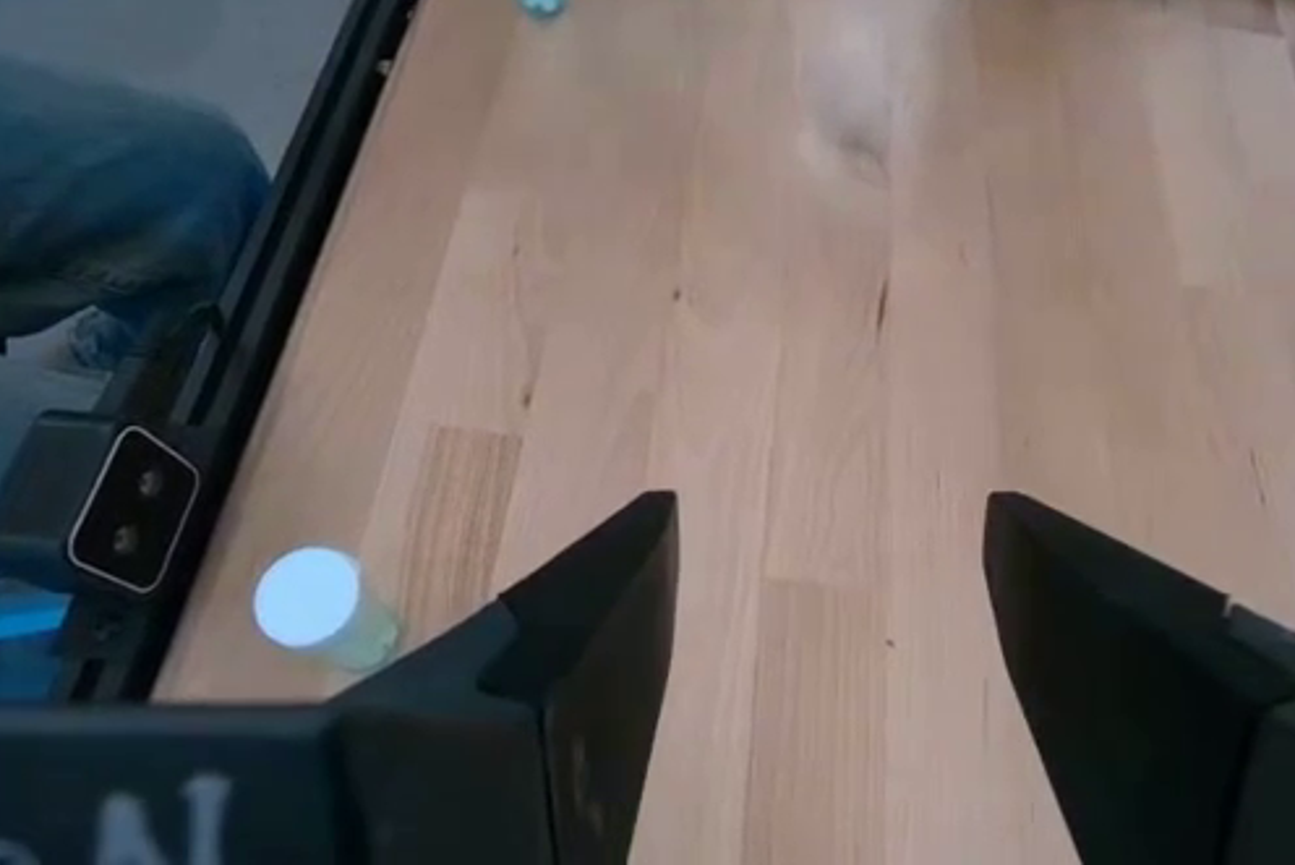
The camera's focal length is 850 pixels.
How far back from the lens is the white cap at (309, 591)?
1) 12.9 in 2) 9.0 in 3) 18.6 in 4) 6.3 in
2)
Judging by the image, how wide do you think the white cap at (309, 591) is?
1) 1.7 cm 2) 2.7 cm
2)
